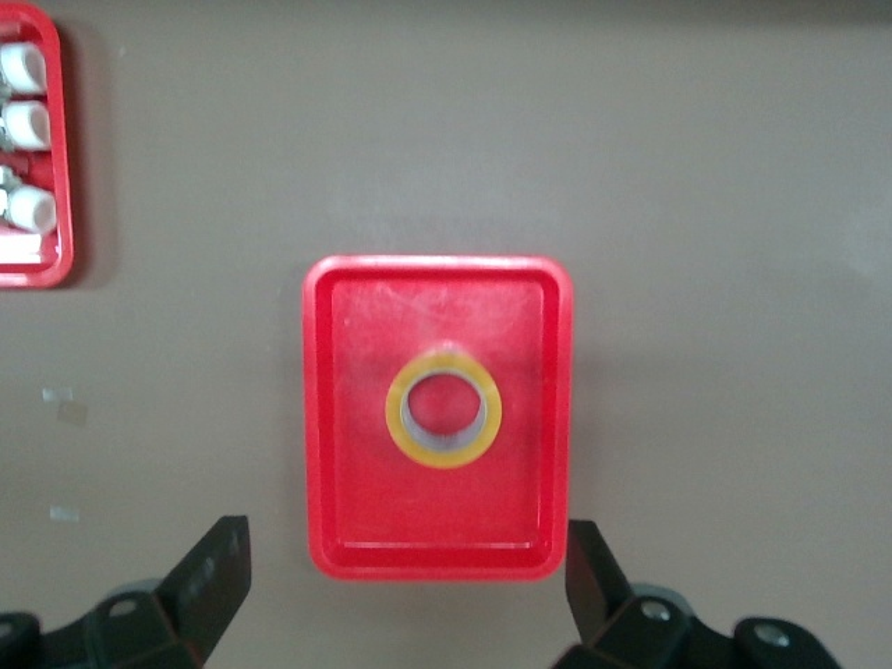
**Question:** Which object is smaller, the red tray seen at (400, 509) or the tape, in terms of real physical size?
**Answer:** The tape

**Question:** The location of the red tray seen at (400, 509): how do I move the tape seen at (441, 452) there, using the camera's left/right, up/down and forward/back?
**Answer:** Left 44 millimeters; down 74 millimeters; forward 57 millimeters

